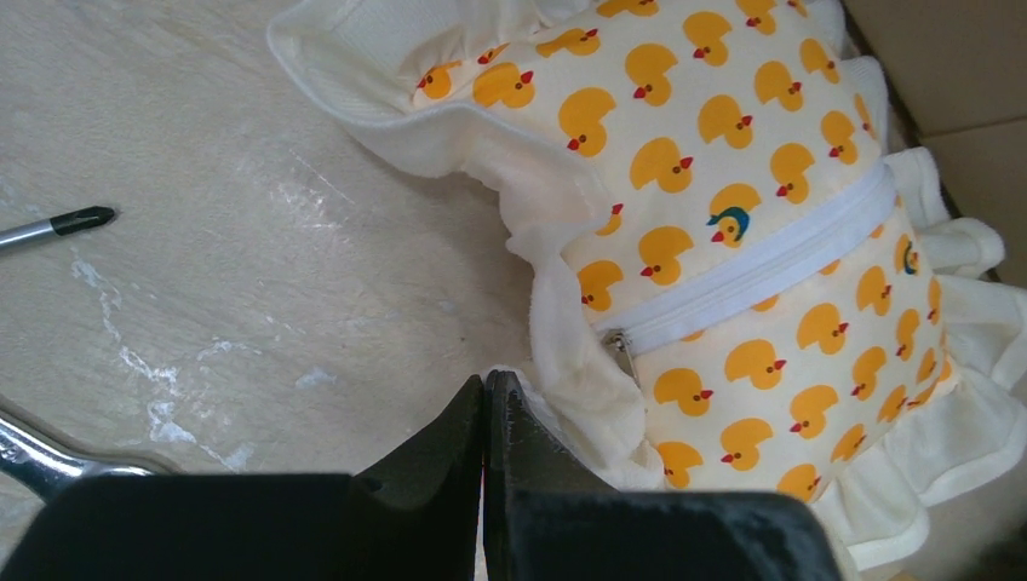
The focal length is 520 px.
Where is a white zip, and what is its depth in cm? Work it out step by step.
Pixel: (757, 272)
Opposite edges: (627, 346), (894, 190)
Apparent size = sqrt((894 - 627)**2 + (346 - 190)**2) = 309 px
True size ~ 9.3 cm
Distance = focal length * true size / apparent size = 520 * 9.3 / 309 = 15.7 cm
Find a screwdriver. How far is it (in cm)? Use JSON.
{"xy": [61, 226], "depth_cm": 15.2}
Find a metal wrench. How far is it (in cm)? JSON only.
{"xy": [50, 454], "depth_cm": 15.9}
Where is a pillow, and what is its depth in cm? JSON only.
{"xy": [727, 242], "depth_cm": 14.1}
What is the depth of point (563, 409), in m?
0.143
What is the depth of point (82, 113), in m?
0.154
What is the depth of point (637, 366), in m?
0.153
